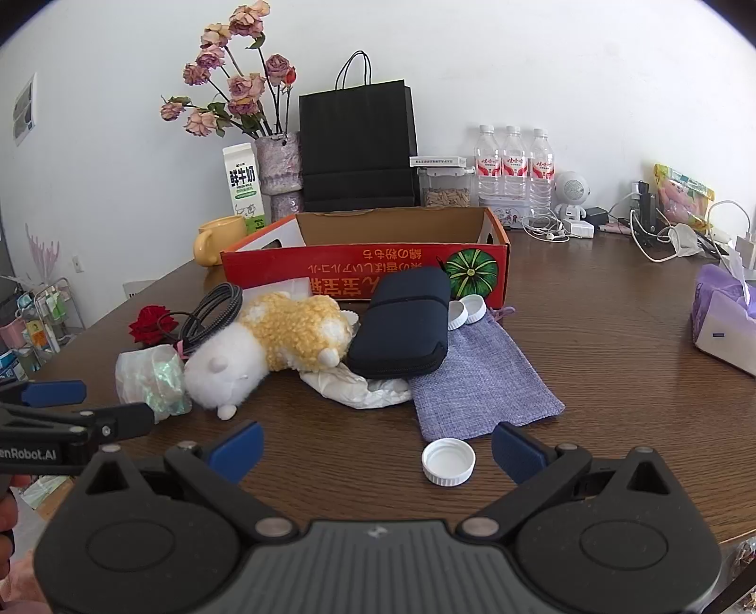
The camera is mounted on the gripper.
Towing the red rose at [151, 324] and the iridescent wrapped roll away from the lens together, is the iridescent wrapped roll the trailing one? yes
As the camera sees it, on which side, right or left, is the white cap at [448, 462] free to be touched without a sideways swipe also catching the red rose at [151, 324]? right
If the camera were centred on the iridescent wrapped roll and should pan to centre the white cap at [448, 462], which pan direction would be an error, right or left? left
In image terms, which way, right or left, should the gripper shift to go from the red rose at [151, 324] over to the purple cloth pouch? right
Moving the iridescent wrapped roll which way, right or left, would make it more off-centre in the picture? left
